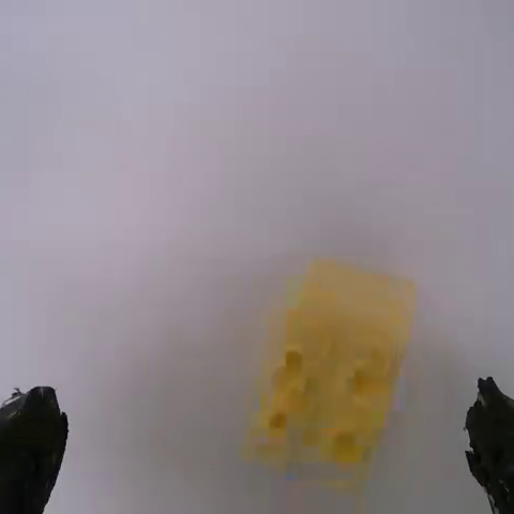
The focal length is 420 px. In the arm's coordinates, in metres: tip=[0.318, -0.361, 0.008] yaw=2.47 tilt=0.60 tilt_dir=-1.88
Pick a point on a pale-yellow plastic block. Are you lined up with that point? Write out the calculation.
Pale-yellow plastic block: pixel (341, 337)
Going straight down, the gripper lands at: (291, 381)
Gap right in the picture ≈ 0.015 m
Gap up in the picture ≈ 0.013 m
Picture right, in the arm's axes = (cos(yaw), sin(yaw)) = (cos(2.47), sin(2.47)) = (-0.783, 0.622)
Picture up, in the arm's axes = (-sin(yaw), cos(yaw)) = (-0.622, -0.783)
Move = gap right × picture right + gap up × picture up = 0.015 × (-0.783, 0.622) + 0.013 × (-0.622, -0.783) = (-0.020, -0.001) m
Goal = tip + move = (0.318, -0.361) + (-0.020, -0.001) = (0.298, -0.362) m
Distance to move = √((-0.020)² + (-0.001)²) = 0.02002 m
Lined up (within 0.02 m)? 0.02002 ≥ 0.02, so no
